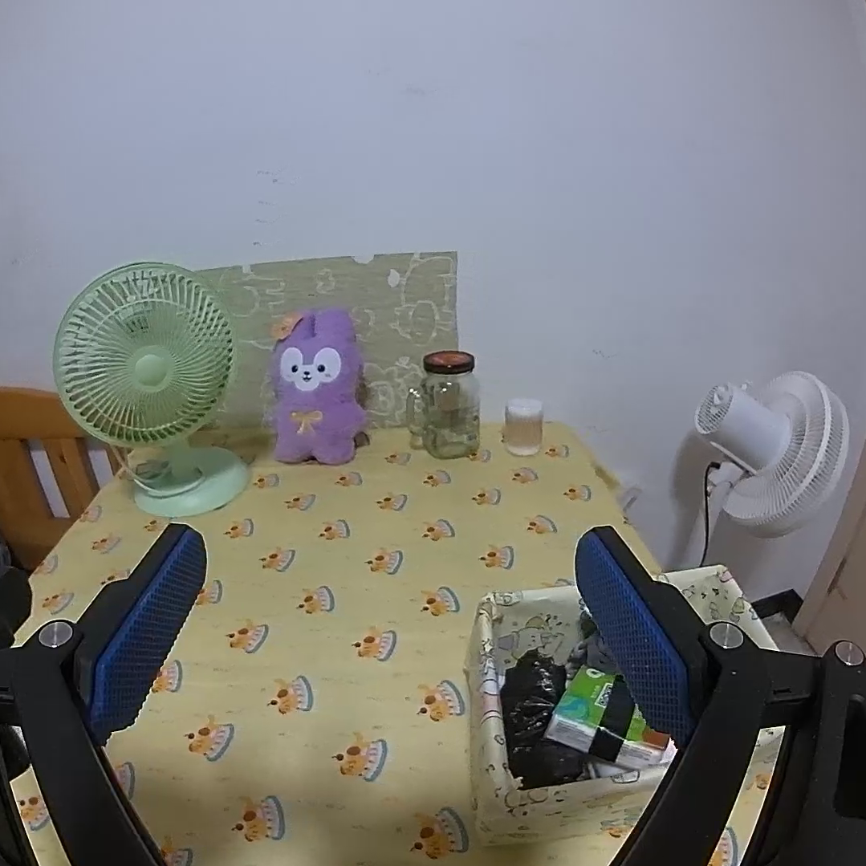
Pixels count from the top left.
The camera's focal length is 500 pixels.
### Which lies at a shorter distance from the camera: the green desk fan or the purple plush toy?
green desk fan

### Before I do anything, I need to know how wide the purple plush toy is. In cm, please.
12.1

### What is the longest dimension of the purple plush toy? In cm, please.
22.3

